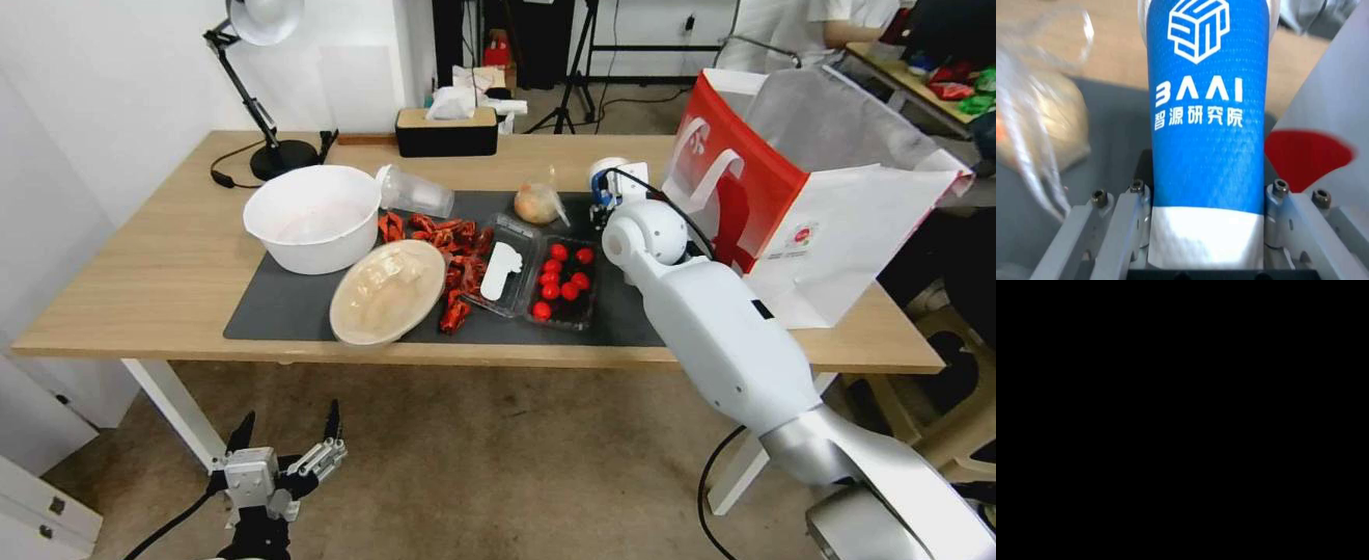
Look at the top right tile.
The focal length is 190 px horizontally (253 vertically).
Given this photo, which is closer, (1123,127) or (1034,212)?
(1034,212)

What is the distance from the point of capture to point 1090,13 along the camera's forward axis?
1.133 ft

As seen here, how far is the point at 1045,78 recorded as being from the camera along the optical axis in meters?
0.170

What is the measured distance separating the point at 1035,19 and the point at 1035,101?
0.737 ft

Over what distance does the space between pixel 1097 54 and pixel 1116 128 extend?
0.399 ft

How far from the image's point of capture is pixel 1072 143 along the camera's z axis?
17.8 centimetres

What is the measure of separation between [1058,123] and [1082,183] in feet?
0.156

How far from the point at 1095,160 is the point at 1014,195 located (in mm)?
68

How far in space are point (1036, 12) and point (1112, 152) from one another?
26.2 centimetres

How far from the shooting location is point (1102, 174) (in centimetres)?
19.2

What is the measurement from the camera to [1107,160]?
20.1cm

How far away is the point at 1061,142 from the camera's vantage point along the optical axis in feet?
0.559

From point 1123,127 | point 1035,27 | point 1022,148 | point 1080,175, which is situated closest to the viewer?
point 1022,148

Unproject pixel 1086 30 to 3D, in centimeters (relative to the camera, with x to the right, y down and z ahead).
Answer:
(-16.2, -13.8, 31.6)

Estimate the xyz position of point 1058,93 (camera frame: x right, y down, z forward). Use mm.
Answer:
(-115, -32, 173)

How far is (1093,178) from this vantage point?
0.616ft

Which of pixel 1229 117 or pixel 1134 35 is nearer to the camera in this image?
pixel 1229 117

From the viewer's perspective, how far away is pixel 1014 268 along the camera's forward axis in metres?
0.138

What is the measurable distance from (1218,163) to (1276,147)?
0.436 ft

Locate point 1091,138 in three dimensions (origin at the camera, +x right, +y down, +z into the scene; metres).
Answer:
(-0.102, -0.001, 0.210)

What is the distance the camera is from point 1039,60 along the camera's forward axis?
25.7 cm

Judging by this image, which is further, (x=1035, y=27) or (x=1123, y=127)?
(x=1035, y=27)

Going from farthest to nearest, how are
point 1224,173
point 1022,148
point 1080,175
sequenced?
point 1080,175
point 1022,148
point 1224,173
